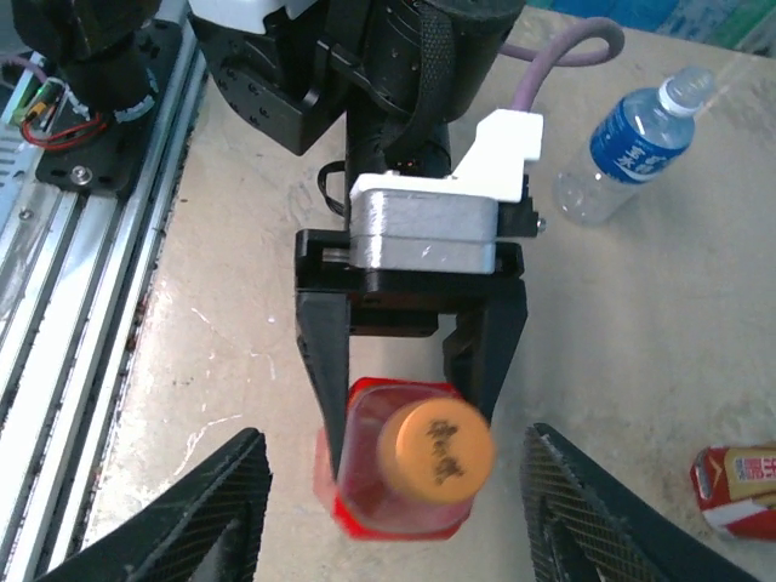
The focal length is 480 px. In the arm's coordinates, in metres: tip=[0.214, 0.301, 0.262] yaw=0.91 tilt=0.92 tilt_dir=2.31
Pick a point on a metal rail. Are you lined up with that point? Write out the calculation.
Metal rail: pixel (73, 279)
Spot straight below the gripper: (345, 472)
Gap right in the image ≈ -0.189 m
Gap up in the image ≈ 0.141 m
Image right, in the arm's axes = (cos(yaw), sin(yaw)) = (cos(0.91), sin(0.91)) = (0.614, 0.790)
Image up, in the arm's axes = (-sin(yaw), cos(yaw)) = (-0.790, 0.614)
Move = gap right × image right + gap up × image up = -0.189 × (0.614, 0.790) + 0.141 × (-0.790, 0.614) = (-0.227, -0.063) m
New position = tip + move = (0.214, 0.301) + (-0.227, -0.063) = (-0.013, 0.238) m
Length of the move = √((-0.227)² + (-0.063)²) = 0.236 m
Lined up (within 0.02 m)? 0.236 ≥ 0.02, so no
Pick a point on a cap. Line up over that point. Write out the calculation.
Cap: pixel (440, 451)
Spot straight below the gripper: (345, 472)
Gap right in the image ≈ 0.020 m
Gap up in the image ≈ 0.003 m
Image right, in the arm's axes = (cos(yaw), sin(yaw)) = (cos(0.91), sin(0.91)) = (0.614, 0.790)
Image up, in the arm's axes = (-sin(yaw), cos(yaw)) = (-0.790, 0.614)
Move = gap right × image right + gap up × image up = 0.020 × (0.614, 0.790) + 0.003 × (-0.790, 0.614) = (0.010, 0.018) m
New position = tip + move = (0.214, 0.301) + (0.010, 0.018) = (0.224, 0.319) m
Length of the move = √(0.010² + 0.018²) = 0.021 m
Lined up already (within 0.02 m)? 0.021 ≥ 0.02, so no
